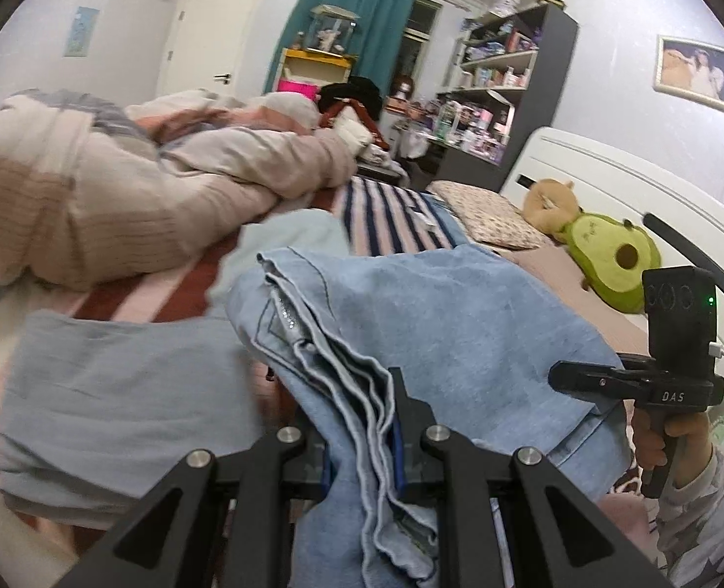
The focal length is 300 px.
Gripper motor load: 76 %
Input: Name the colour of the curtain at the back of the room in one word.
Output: Teal
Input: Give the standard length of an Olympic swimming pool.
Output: 50 metres
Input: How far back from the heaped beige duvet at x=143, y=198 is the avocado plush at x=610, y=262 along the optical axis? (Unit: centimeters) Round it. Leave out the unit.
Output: 35
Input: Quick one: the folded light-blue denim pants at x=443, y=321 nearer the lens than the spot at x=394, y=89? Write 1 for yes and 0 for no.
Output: 1
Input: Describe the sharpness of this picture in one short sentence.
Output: The picture is somewhat soft, with visible blur on the bedding and the grey cloth on the left.
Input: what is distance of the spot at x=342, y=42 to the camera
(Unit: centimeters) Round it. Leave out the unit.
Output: 210
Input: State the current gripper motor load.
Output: 76 %
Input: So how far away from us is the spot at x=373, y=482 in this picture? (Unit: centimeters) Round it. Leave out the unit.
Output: 7
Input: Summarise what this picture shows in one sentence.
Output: Black gripper jaws hold a piece of folded clothing over a bed in a bedroom, with bedding, pillows, plush toys and a full shelf behind it, while a hand holds another black device on the right.
